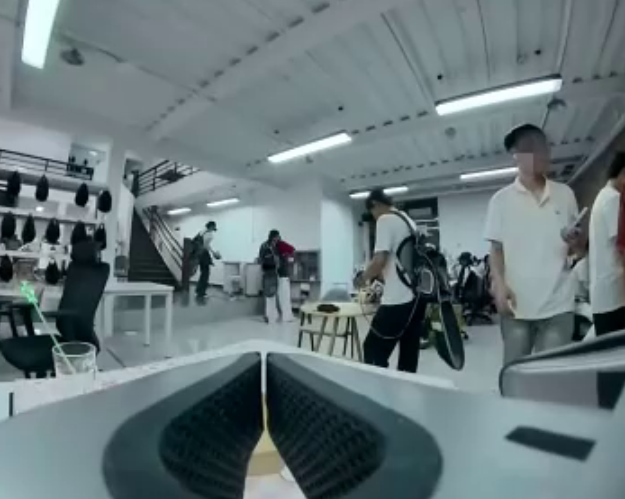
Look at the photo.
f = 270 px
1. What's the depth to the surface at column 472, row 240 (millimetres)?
5360
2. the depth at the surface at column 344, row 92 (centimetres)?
284
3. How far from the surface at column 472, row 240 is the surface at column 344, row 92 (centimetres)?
416
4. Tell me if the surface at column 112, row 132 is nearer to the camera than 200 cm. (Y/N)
N
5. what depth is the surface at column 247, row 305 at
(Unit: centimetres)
526
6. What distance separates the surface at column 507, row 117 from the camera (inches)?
130
